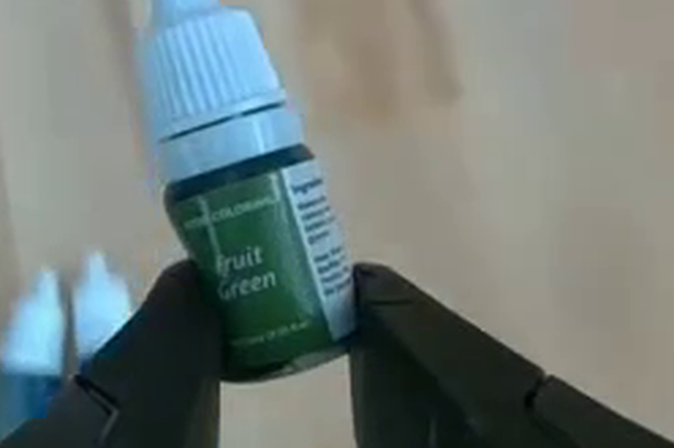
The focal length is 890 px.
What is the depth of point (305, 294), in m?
0.093
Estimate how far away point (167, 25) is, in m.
0.098
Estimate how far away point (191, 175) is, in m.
0.094
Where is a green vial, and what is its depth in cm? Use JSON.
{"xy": [240, 172], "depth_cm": 9.3}
